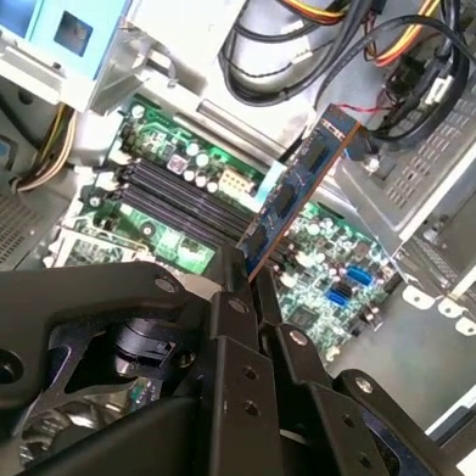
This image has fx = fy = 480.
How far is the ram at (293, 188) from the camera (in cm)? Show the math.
Physical size ≈ 5.2 cm
Edges: (245, 256), (346, 115)
Size in the image = √((346 − 245)² + (256 − 115)²) = 173 px
Depth = focal length × physical size ÷ size in the image = 480 × 5.2 ÷ 173 = 14.4 cm
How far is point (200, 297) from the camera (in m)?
0.12
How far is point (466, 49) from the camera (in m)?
0.21
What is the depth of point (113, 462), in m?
0.07
